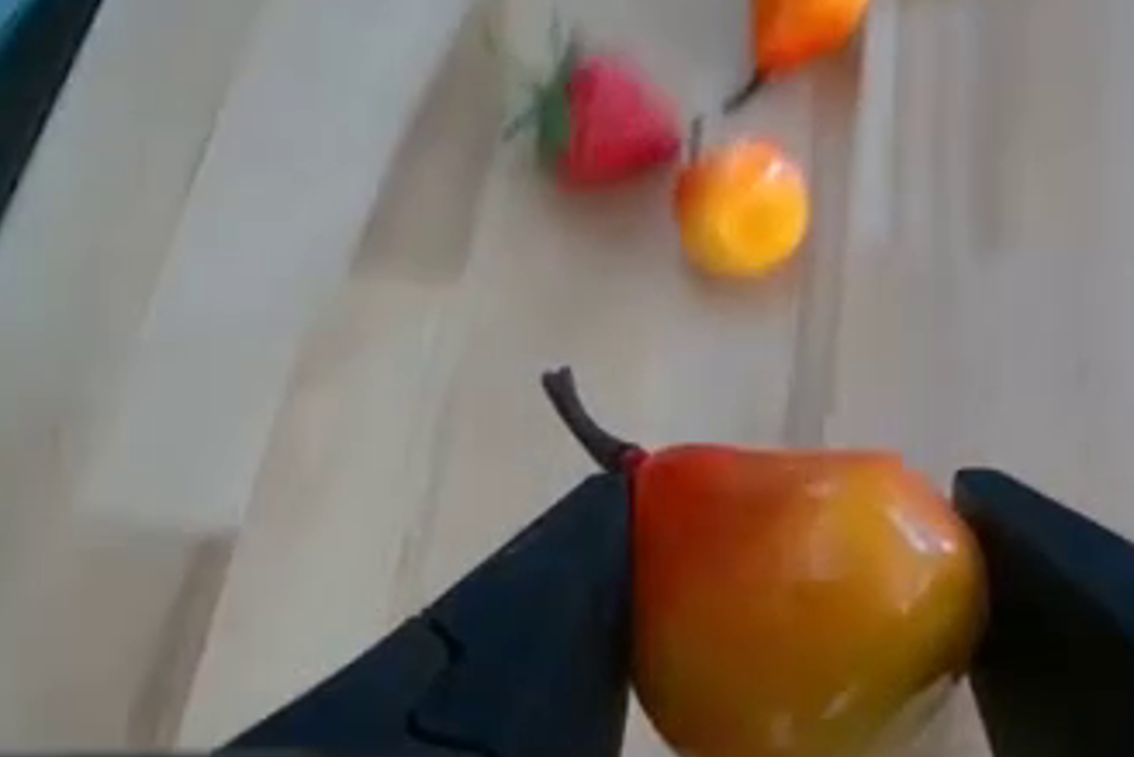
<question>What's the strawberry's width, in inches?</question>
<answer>1.3 inches.</answer>
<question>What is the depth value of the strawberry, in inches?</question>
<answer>10.5 inches.</answer>
